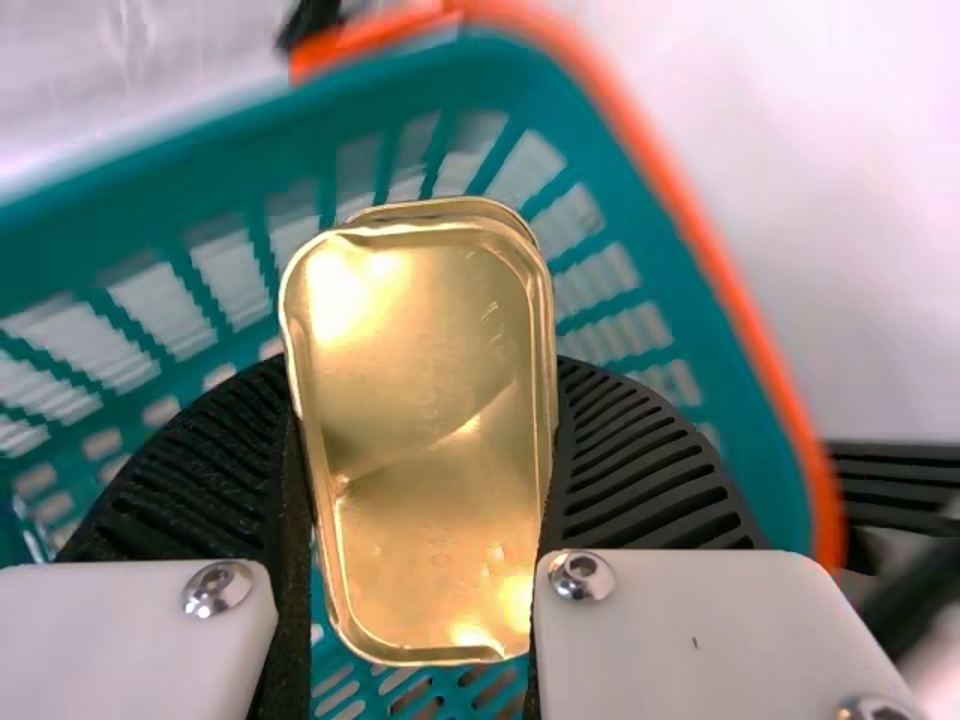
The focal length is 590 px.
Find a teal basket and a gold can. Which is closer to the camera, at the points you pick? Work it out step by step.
Teal basket: pixel (141, 266), depth ≈ 23.6 cm
Gold can: pixel (417, 314), depth ≈ 10.3 cm
Depths: 10.3 < 23.6
Closer to the camera: gold can
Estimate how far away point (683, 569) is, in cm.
6.8
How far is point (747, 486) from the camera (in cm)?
26.5
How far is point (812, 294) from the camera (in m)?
0.39
